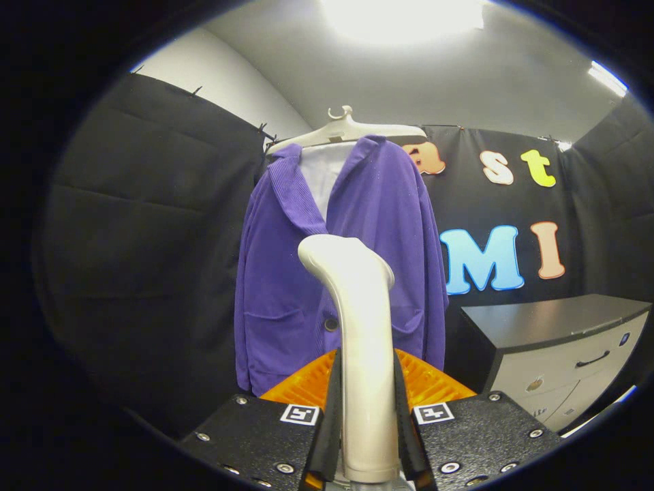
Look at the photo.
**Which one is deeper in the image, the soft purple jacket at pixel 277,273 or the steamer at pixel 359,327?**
the soft purple jacket

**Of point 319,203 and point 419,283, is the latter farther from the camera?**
no

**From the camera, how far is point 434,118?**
227.1 cm

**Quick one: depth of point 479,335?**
30.7 cm

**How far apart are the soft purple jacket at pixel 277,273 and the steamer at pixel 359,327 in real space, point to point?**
27.6 cm

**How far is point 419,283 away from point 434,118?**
308.2 cm

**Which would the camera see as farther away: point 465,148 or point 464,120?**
point 464,120

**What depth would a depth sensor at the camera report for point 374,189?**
34.9 cm

